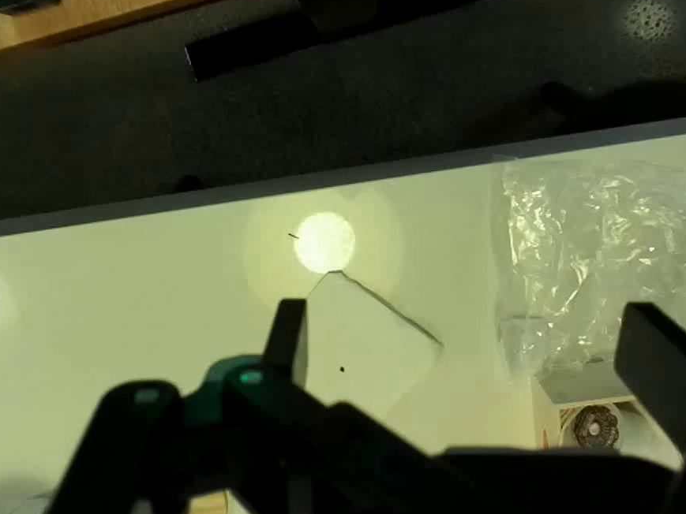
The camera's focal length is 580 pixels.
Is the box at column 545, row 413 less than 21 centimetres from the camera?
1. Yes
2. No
2
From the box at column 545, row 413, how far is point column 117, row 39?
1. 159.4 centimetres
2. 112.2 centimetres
2
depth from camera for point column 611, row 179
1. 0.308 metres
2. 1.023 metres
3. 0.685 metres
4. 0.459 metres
4
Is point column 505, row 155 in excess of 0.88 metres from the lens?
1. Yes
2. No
2
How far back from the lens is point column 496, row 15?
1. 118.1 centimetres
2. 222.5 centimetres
1
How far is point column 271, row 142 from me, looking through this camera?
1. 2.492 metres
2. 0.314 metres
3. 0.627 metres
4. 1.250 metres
4
